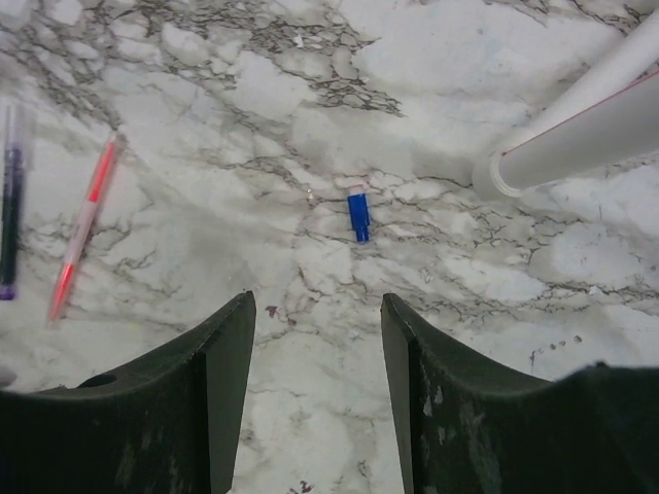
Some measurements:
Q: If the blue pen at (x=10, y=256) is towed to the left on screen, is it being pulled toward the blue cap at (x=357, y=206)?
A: No.
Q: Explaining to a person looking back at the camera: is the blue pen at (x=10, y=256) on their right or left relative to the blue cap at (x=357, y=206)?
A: Right.
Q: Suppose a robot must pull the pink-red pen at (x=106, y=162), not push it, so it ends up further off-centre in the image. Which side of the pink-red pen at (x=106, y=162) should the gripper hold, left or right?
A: Left.
